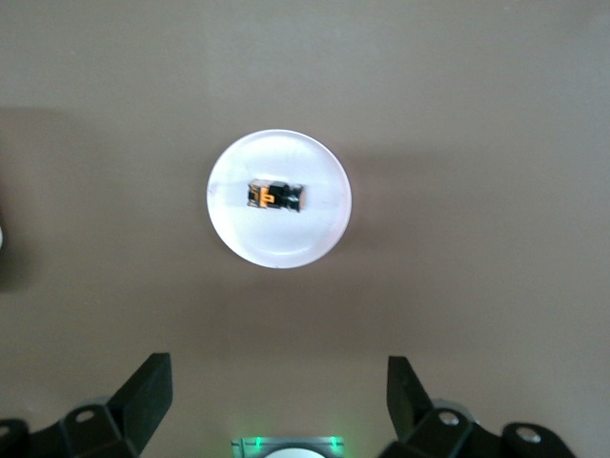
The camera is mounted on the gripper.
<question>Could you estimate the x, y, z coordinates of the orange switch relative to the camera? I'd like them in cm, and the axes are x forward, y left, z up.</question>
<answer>(45.4, 3.9, 4.3)</answer>
